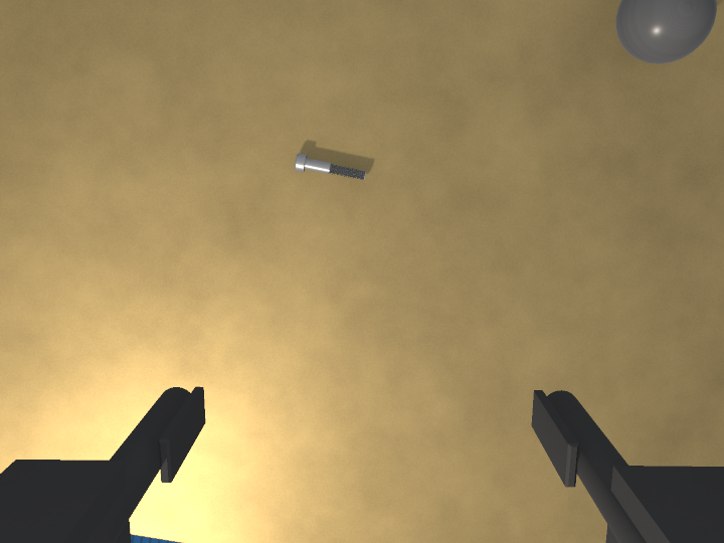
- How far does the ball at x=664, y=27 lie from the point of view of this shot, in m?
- 0.280 m
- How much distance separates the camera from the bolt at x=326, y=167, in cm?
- 32.5 cm
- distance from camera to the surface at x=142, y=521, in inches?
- 14.8 in
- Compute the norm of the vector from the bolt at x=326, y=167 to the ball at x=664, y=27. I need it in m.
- 0.169 m
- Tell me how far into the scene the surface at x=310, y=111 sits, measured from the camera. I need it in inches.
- 12.9 in
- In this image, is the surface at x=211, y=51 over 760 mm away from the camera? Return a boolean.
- False
